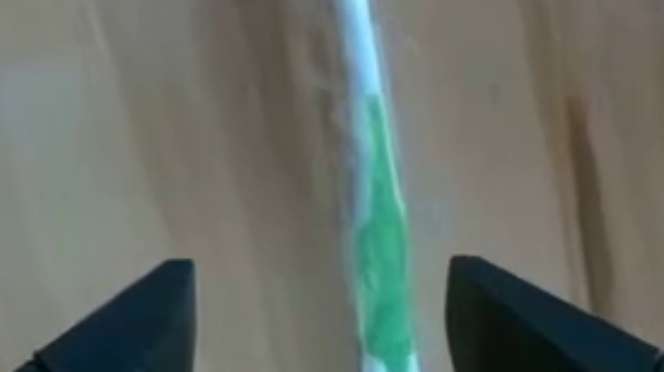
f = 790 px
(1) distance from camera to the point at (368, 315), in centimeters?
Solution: around 15.8 cm
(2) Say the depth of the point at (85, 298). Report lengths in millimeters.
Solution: around 161 mm
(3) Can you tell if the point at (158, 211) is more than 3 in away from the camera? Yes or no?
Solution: yes
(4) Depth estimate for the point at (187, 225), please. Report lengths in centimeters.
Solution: around 15.6 cm
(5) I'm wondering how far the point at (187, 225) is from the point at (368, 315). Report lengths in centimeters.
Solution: around 4.0 cm
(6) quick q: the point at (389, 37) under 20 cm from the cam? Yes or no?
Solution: yes
